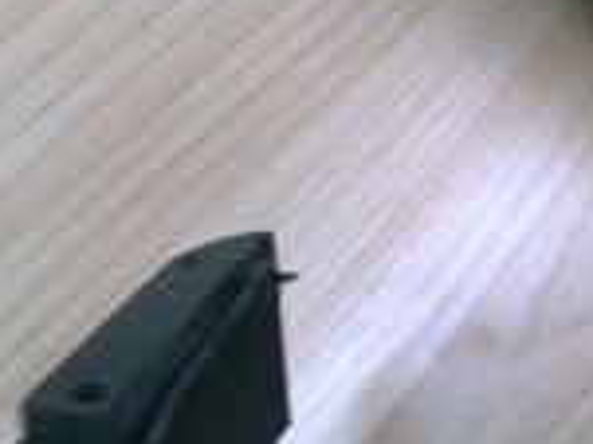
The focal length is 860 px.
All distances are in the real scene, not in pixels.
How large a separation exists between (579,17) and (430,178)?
42 mm

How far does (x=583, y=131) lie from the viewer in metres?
0.14

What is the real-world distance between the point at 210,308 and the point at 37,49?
10.6 cm

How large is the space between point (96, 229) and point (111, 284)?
0.035 feet

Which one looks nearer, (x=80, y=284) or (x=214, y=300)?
(x=214, y=300)

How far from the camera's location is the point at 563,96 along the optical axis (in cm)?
14.8

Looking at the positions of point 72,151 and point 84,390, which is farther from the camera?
point 72,151

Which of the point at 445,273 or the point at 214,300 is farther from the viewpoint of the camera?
the point at 445,273

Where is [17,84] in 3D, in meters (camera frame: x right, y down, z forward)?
(-0.049, -0.025, 0.172)

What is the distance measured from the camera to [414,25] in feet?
0.52

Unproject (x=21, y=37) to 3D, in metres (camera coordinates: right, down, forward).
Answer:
(-0.049, -0.034, 0.176)

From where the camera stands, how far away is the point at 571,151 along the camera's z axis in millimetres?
144

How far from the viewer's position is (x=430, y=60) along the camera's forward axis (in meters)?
0.16

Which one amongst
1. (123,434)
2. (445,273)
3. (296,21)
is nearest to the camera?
(123,434)

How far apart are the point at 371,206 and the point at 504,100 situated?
3.1 centimetres

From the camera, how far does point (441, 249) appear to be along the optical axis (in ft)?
0.47

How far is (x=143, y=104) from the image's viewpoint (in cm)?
16.6

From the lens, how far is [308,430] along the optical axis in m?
0.14

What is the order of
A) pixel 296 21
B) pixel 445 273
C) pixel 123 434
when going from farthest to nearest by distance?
pixel 296 21 → pixel 445 273 → pixel 123 434

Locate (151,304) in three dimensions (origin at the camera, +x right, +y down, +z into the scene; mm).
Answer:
(-13, 8, 84)

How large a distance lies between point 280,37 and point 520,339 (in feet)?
0.24

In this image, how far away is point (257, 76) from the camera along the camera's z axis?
163mm
